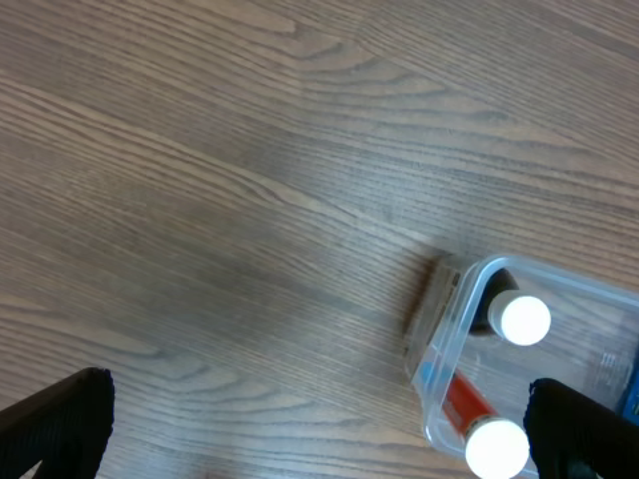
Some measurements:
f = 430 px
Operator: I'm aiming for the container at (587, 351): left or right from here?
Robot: Right.
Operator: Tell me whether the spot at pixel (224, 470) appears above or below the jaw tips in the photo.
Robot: Below.
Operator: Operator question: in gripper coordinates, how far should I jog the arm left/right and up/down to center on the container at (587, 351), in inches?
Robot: Right by 9.3 inches, down by 7.1 inches.
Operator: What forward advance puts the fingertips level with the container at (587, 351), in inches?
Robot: About 8.9 inches.
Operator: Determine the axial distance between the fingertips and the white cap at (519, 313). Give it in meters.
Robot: About 0.134 meters.
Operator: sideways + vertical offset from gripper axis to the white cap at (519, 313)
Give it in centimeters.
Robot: Right by 11.6 centimeters, down by 7.4 centimeters.
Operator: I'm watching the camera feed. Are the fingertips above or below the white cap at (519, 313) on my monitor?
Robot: Below.
